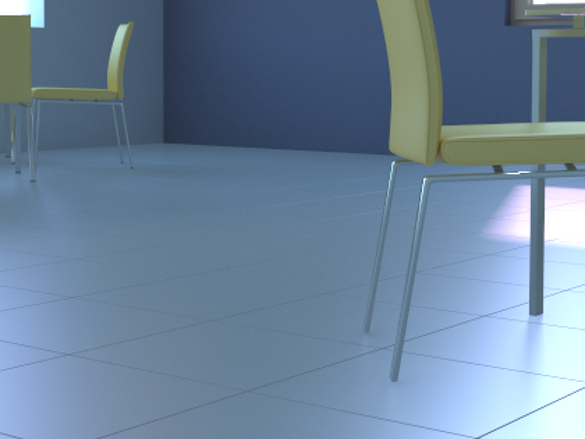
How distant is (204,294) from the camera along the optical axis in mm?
2628

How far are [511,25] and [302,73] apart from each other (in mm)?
1375

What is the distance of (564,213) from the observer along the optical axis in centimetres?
410

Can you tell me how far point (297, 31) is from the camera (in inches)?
285

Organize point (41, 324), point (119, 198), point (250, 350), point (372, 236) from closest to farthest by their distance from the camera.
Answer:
point (250, 350)
point (41, 324)
point (372, 236)
point (119, 198)

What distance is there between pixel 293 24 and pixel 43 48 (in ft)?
4.77

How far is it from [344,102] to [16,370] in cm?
523

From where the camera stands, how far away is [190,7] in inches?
305

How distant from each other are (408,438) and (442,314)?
822 millimetres

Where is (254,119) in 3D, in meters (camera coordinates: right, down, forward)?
(-0.23, -0.61, 7.51)

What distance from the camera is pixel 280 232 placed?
143 inches

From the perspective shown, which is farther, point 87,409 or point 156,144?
point 156,144

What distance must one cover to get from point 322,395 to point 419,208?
31cm

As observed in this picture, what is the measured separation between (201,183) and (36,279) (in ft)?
7.85

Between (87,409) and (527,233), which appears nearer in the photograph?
(87,409)

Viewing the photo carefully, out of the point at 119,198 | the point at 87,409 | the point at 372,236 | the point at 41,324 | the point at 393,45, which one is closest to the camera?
the point at 87,409

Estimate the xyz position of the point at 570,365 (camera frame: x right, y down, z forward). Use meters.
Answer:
(0.45, 0.23, 1.99)

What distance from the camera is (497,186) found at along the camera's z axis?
508 cm

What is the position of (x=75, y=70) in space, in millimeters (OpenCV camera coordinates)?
(-1289, -890, 7379)

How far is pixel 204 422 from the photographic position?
1.68m

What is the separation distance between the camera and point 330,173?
18.7 feet

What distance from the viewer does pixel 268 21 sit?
7.38 m

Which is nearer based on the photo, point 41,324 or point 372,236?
point 41,324
